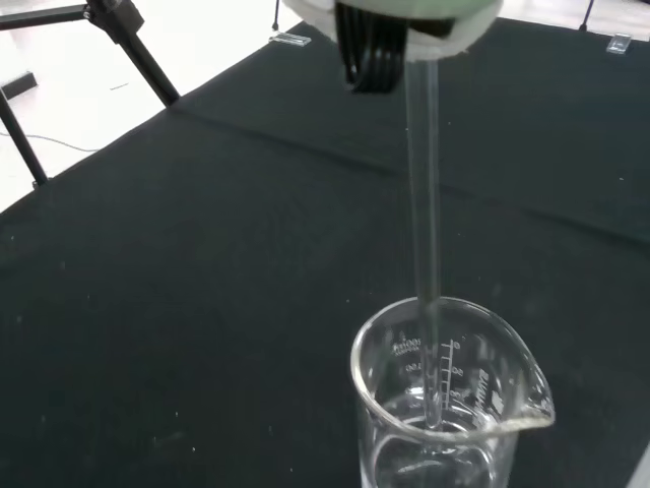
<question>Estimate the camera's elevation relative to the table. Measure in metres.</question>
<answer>The camera is at 0.291 m.</answer>
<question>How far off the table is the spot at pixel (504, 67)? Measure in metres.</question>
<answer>Its height is 0.000 m.</answer>
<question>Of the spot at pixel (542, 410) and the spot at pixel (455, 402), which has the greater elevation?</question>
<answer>It's the spot at pixel (542, 410).</answer>
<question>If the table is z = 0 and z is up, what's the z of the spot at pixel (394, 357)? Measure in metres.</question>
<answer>Its height is 0.072 m.</answer>
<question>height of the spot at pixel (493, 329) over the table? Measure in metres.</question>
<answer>It's 0.096 m up.</answer>
